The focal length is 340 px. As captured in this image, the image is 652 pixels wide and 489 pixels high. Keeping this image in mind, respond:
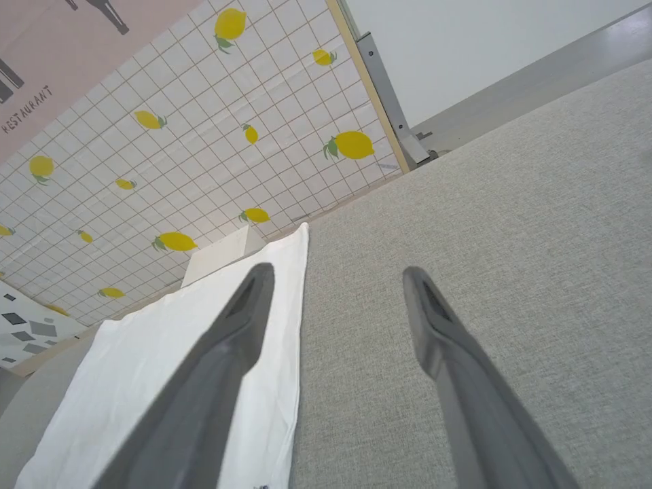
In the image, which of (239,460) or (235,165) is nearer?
(239,460)

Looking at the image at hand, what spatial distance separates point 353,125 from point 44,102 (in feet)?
2.242

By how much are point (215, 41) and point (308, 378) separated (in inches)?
27.05

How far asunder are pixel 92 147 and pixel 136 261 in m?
0.368

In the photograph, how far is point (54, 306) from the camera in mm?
1117

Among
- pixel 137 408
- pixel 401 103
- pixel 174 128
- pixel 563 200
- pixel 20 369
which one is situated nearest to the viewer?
pixel 563 200

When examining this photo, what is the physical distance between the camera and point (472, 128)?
36.25 inches

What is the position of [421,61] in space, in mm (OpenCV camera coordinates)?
(251, -480, 865)

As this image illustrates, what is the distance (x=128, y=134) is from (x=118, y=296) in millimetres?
599

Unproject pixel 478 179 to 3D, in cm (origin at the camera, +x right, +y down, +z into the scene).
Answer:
(13.8, -5.9, 30.1)

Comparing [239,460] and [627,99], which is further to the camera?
[627,99]

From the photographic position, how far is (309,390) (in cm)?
23.1

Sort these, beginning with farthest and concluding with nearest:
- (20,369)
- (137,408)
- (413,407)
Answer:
(20,369)
(137,408)
(413,407)

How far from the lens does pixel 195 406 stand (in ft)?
0.212

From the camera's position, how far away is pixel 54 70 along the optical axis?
26.27 inches

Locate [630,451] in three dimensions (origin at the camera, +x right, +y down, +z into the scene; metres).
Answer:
(0.130, 0.088, 0.135)

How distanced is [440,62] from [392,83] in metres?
0.132

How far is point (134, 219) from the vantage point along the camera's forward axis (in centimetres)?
91.6

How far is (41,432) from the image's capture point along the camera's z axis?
381 millimetres

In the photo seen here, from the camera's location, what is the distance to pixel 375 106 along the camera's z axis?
75.7 centimetres

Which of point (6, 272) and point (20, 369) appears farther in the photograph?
point (20, 369)

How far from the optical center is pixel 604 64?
85.1 centimetres

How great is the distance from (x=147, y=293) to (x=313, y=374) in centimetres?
105.2
